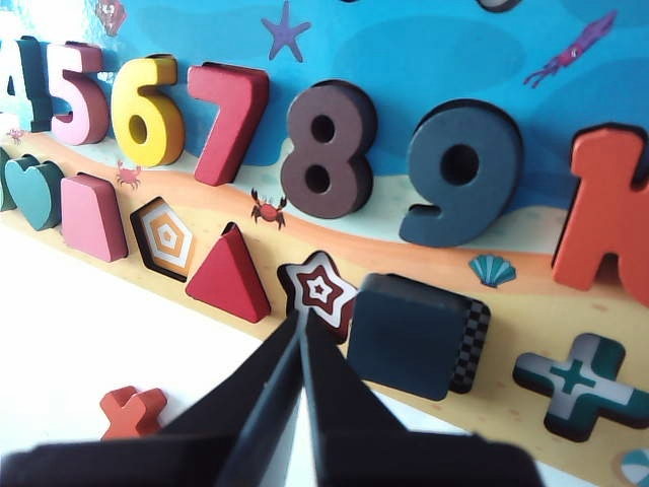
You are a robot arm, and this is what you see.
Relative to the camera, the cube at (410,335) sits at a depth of 13.9 cm.
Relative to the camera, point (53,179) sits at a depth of 21.3 cm.
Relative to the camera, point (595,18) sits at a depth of 10.3 cm.
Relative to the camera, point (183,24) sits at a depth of 15.7 cm.
